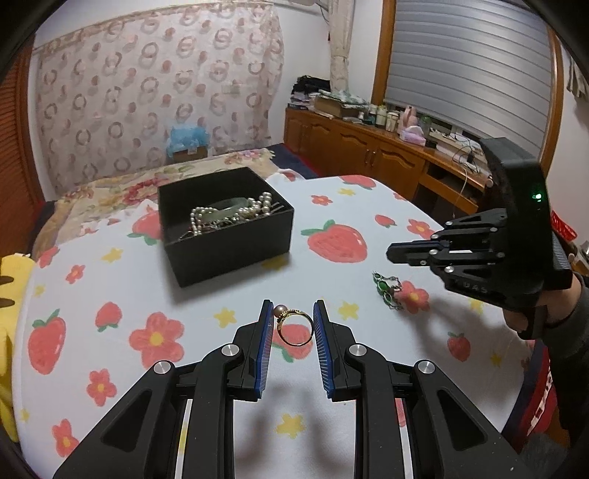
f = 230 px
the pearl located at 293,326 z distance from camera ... 18.9 cm.
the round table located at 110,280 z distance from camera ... 19.4 cm.
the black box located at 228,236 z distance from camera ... 19.7 cm.
